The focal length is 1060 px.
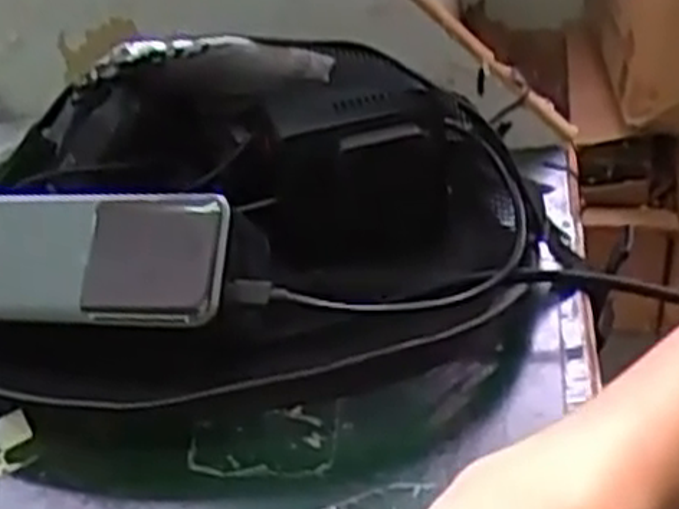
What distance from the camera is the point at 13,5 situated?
1.871 ft

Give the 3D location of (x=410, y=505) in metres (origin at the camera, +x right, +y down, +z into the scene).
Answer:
(0.025, 0.088, 0.372)

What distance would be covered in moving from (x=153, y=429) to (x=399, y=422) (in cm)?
9.7

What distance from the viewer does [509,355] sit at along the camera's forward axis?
0.444 meters

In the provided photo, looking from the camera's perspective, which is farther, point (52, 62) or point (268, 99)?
point (52, 62)

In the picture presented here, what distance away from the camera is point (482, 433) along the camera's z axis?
1.311 ft

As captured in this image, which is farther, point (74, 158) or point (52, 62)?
point (52, 62)

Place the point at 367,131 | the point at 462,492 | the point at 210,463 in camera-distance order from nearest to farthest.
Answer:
the point at 462,492 → the point at 210,463 → the point at 367,131

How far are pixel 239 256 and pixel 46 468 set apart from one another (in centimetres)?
11.0

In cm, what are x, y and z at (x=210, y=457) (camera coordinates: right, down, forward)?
(-4.8, 7.6, 39.8)

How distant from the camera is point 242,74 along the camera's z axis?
48.7cm

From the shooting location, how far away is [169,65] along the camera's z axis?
1.508 ft

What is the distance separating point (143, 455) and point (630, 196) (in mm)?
1270

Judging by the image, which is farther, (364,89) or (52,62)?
(52,62)

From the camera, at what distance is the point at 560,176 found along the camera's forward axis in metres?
0.553

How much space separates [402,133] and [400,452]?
0.464ft

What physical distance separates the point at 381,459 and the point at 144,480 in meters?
0.089

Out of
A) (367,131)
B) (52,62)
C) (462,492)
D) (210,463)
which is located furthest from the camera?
(52,62)

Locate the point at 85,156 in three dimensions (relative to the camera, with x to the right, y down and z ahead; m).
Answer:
(-0.114, -0.044, 0.478)

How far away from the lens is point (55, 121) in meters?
0.502

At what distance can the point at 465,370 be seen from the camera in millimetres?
437

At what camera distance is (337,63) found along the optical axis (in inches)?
19.67

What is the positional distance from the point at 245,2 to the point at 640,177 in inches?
43.94
